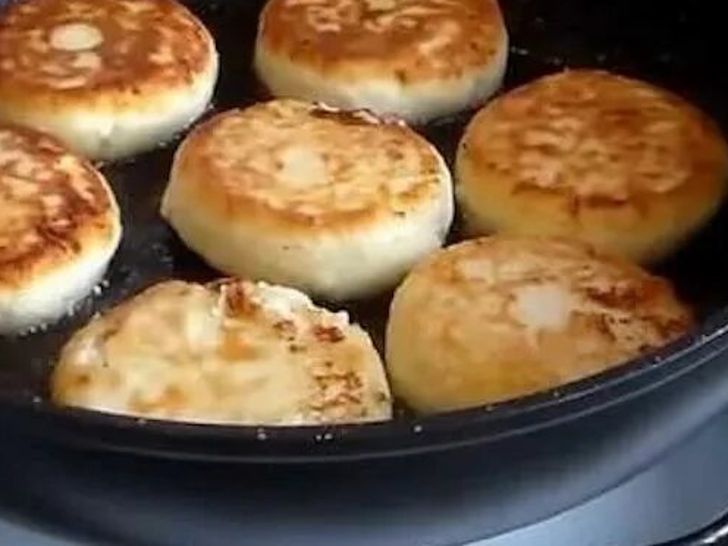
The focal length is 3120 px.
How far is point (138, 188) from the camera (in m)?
0.749
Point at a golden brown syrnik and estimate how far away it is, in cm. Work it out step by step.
Location: (225, 358)
Edges: (63, 352), (380, 367)
Span in pixels = sqrt((380 - 63)^2 + (367 - 352)^2) = 317 px
Real span ≈ 6.7 cm
Distance = focal length * real span / span in pixels = 3120 * 6.7 / 317 = 65.9 cm
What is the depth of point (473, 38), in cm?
77.3
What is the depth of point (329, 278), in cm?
70.0
